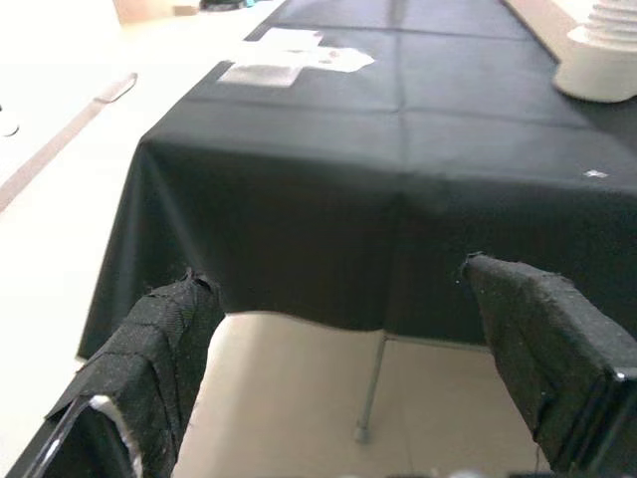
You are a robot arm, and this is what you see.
Operator: depth from camera for the surface at [245, 382]
Robot: 95.5 centimeters
Operator: I want to know how far the surface at [173, 302] is from the camera.
Robot: 7.9 centimeters
Operator: How much is the distance from the surface at [154, 324] to the surface at [536, 429]?
Robot: 7.3 centimeters
Operator: Please determine how far apart the surface at [130, 343] and the surface at [94, 406] are.
Robot: 1.2 centimeters
Operator: Checking: how far is the surface at [462, 181] from the surface at [245, 382]?
Robot: 84.1 centimeters
Operator: Need depth of the surface at [94, 406] from the camera.
Robot: 5.6 centimeters
